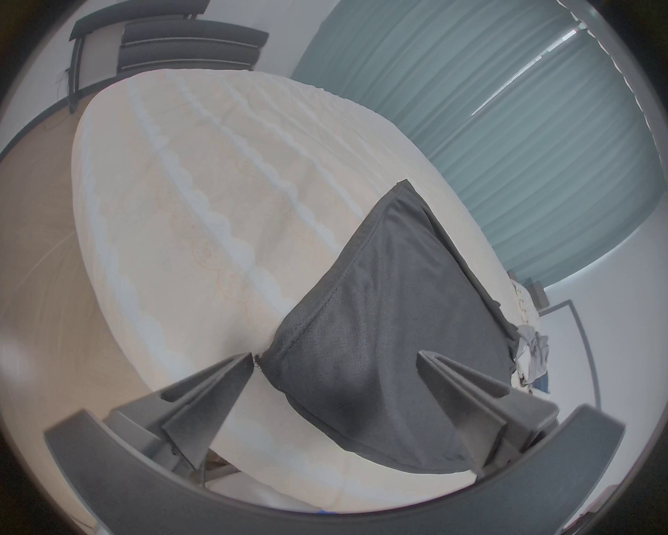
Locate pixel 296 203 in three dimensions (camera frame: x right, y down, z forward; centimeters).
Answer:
(-3.5, -6.2, 16.8)

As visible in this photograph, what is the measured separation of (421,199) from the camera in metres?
0.348

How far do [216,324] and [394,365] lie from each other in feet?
0.455

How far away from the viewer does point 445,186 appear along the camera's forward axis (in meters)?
0.838

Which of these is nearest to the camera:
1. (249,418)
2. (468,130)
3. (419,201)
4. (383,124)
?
(249,418)

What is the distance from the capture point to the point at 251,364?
91 millimetres

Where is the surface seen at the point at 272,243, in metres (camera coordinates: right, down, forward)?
(-0.046, -0.019, 0.136)

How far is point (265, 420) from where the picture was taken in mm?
81

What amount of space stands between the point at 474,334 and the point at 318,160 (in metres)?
0.370

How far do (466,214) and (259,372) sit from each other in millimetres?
1115

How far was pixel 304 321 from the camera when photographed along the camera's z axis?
0.119 metres

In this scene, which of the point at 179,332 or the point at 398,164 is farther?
the point at 398,164

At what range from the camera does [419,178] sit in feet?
1.669

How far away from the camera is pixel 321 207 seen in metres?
0.186

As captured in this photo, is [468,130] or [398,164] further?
[468,130]

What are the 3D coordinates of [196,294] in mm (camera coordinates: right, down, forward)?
(-82, 16, 93)

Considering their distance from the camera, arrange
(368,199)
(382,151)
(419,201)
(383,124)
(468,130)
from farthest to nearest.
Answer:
(468,130)
(383,124)
(382,151)
(419,201)
(368,199)

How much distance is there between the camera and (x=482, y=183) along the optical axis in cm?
109.7

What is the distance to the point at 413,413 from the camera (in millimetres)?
125

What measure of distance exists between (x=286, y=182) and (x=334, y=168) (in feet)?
0.316

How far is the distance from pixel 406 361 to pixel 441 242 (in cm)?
28.9

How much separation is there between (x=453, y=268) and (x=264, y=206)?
342 millimetres

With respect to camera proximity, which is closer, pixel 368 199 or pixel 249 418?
pixel 249 418
